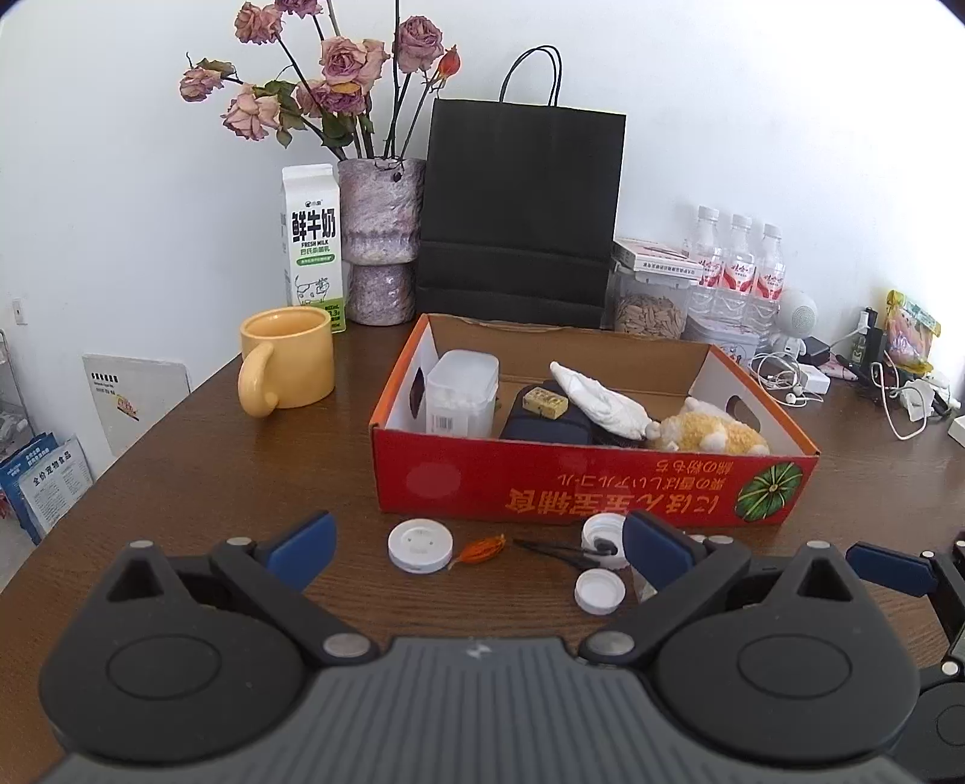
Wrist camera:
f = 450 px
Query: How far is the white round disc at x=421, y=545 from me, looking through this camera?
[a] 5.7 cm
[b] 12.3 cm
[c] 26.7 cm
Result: [c]
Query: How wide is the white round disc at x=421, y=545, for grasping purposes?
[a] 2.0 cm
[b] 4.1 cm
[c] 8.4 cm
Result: [b]
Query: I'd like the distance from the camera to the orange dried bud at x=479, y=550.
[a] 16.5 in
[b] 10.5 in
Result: [b]
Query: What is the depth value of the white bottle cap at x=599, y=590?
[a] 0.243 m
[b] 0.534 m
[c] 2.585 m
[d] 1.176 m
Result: [a]
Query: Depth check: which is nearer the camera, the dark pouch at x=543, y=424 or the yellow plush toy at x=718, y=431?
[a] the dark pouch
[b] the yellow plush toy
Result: [b]
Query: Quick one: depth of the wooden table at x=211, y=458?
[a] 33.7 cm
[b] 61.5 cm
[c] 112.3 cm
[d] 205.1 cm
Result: [a]
